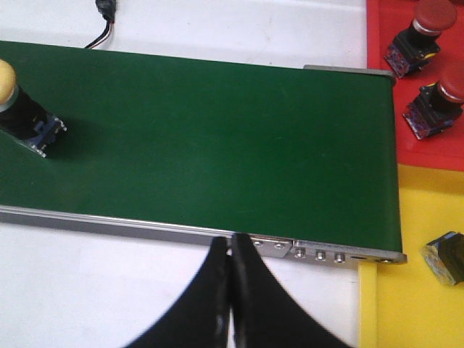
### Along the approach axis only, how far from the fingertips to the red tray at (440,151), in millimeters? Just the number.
234

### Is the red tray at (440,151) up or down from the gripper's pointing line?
down

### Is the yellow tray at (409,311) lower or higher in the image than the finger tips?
lower

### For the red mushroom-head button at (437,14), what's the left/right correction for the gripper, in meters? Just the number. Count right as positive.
0.179

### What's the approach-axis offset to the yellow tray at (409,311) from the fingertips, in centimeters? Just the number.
13.8

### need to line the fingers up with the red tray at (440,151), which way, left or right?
right

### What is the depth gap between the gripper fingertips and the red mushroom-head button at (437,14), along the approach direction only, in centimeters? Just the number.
24.9

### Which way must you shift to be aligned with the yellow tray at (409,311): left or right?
right

